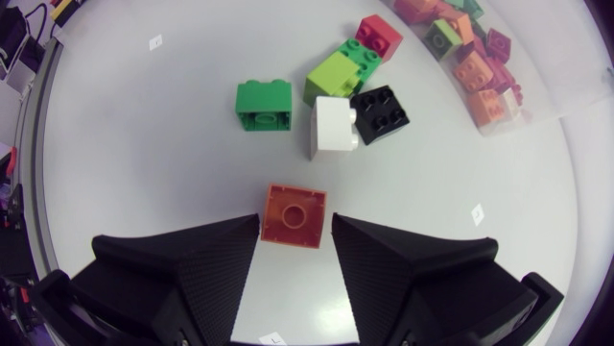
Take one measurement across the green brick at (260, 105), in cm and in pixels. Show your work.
Real span ~ 3.1 cm
Edge pixels: (236, 105), (291, 105)
Span in the image = 291 - 236 = 55 px
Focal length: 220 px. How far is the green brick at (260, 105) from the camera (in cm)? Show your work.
Distance = focal length * real span / span in the image = 220 * 3.1 / 55 = 12.4 cm
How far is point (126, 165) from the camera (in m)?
0.135
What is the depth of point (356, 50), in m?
0.144
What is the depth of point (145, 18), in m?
0.172
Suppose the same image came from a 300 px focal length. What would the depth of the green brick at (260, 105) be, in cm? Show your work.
Distance = focal length * real span / span in the image = 300 * 3.1 / 55 = 16.9 cm
